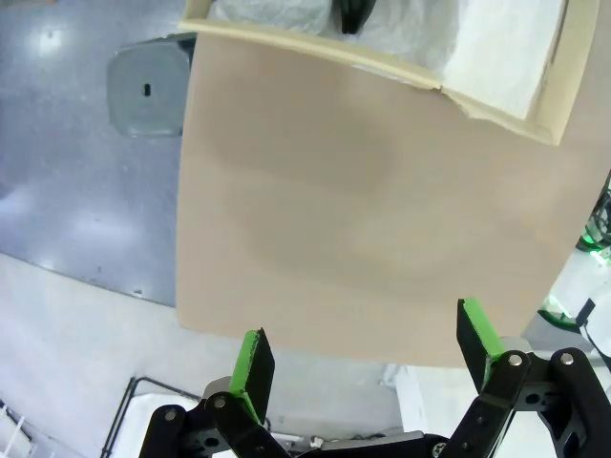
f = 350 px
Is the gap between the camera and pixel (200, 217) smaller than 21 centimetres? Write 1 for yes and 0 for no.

0

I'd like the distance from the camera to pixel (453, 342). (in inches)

21.5 inches

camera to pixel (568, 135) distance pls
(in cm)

36.5 centimetres

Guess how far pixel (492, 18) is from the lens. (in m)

0.219 metres

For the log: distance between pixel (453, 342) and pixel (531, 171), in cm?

31.5 centimetres

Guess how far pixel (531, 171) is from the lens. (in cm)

39.4 centimetres

